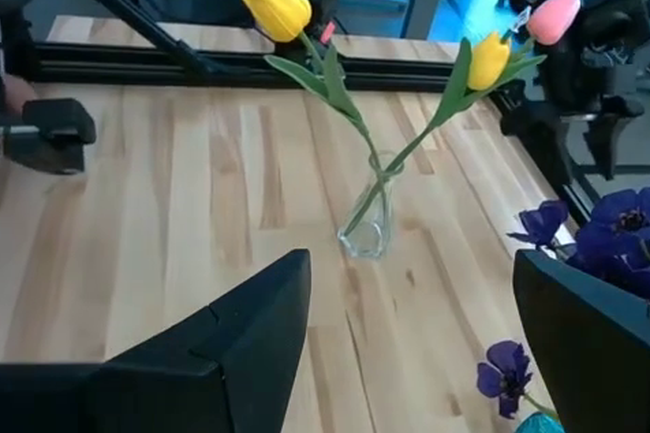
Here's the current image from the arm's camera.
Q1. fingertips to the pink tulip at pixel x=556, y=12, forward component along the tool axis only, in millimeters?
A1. Around 305 mm forward.

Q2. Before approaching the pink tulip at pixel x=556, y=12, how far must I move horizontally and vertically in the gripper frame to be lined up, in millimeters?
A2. The gripper should go 136 mm to the right and 69 mm up.

